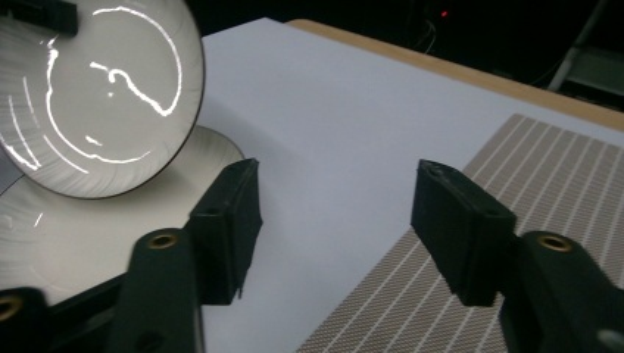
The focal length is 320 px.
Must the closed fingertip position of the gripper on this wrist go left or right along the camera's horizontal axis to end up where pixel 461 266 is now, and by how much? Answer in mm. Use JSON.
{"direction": "right", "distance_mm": 27}

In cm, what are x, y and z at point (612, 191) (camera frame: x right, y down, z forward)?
(25.7, 1.3, 27.1)

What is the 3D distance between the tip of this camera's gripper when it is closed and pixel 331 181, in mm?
179

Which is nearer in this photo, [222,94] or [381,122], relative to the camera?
[381,122]

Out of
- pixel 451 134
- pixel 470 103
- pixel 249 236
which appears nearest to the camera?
pixel 249 236

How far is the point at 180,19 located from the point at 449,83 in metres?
0.339

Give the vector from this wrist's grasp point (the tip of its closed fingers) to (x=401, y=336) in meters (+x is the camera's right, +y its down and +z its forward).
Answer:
(0.045, 0.089, 0.078)

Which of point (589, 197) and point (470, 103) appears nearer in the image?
point (589, 197)

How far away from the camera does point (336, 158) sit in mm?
316

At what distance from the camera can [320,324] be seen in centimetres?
19.7

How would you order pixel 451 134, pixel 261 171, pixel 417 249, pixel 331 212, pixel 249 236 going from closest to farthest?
pixel 249 236 → pixel 417 249 → pixel 331 212 → pixel 261 171 → pixel 451 134

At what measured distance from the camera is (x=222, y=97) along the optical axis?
40.8 centimetres

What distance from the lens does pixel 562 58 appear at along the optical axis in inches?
56.91

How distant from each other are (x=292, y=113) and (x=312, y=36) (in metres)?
0.257

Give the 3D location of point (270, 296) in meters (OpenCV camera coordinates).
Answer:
(-0.027, 0.079, 0.210)

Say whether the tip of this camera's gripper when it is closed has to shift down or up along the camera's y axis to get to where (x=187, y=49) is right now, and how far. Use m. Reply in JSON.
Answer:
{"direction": "up", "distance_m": 0.103}

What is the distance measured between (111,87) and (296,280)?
0.211m

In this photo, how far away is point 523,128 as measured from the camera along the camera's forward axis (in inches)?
13.54

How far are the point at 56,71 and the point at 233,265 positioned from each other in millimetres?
282

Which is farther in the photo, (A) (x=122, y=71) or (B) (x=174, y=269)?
(A) (x=122, y=71)

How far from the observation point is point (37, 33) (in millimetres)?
251

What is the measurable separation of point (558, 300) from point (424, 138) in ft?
0.983

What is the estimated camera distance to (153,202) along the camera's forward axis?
0.268m

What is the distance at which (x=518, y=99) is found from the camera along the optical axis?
42.2cm

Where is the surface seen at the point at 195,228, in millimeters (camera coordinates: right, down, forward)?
(-26, 12, 72)

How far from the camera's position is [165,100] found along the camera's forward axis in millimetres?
249

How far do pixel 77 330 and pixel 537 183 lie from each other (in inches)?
13.03
